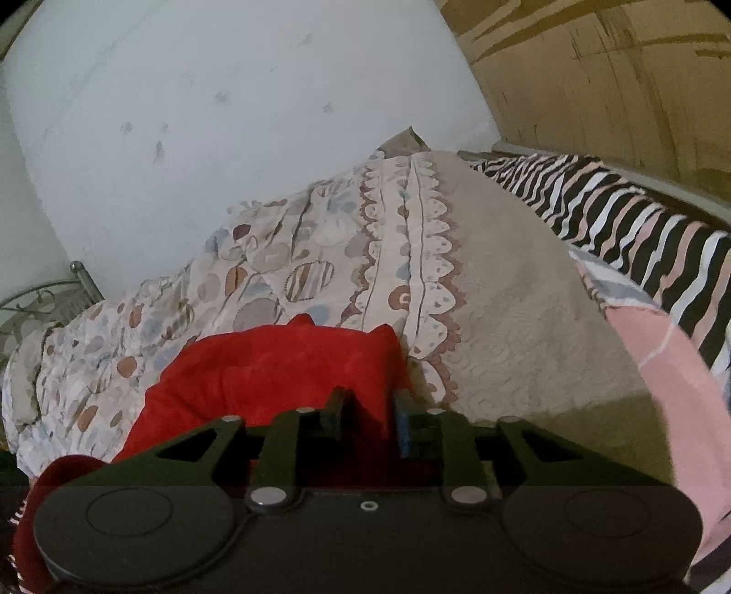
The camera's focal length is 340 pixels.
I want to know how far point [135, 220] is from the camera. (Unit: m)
1.394 m from the camera.
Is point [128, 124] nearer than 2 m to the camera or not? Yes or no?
yes
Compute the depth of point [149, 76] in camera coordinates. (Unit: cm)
Roughly 103.6 cm from the viewpoint.
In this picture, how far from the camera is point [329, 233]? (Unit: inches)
That's 20.7 in.
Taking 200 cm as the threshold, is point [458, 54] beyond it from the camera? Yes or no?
no
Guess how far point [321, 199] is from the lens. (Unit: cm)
I'd estimate 63.5 cm.
